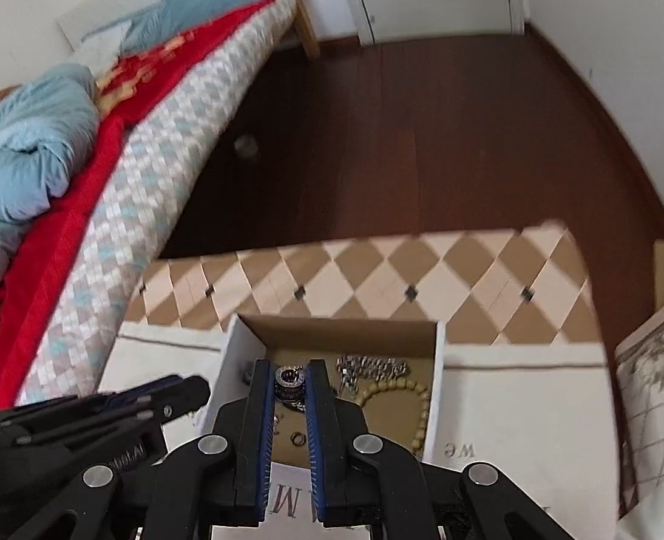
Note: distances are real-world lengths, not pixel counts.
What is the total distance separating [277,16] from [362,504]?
5.049 ft

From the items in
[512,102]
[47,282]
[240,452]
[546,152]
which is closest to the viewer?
[240,452]

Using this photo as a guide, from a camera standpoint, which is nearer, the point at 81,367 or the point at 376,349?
the point at 376,349

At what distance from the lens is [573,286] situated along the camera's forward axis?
1.077 feet

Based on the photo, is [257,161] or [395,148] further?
[257,161]

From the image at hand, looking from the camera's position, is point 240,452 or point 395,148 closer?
point 240,452

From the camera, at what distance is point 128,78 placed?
1.18m

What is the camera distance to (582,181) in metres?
0.94

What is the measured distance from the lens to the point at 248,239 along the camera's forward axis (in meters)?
1.14

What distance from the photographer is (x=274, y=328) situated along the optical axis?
0.34 m

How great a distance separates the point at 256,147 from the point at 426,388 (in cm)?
131.3

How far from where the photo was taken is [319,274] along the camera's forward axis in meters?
0.42

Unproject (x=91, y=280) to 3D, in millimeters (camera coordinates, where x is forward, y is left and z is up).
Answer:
(512, 383, -17)

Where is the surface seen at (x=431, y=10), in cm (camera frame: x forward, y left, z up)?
(159.1, -57.2, 136.2)

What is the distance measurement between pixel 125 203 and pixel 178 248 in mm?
622

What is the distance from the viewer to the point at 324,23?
68.89 inches

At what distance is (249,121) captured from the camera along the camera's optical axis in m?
1.59

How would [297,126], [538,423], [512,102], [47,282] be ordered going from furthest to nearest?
[297,126] → [512,102] → [47,282] → [538,423]

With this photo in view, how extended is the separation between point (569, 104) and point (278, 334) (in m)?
1.47

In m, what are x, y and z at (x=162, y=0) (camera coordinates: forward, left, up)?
(1.473, 0.853, 1.465)

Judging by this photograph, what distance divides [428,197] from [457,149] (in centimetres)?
24.6

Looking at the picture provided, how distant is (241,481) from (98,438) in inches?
3.22

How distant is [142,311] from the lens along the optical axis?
45.9cm
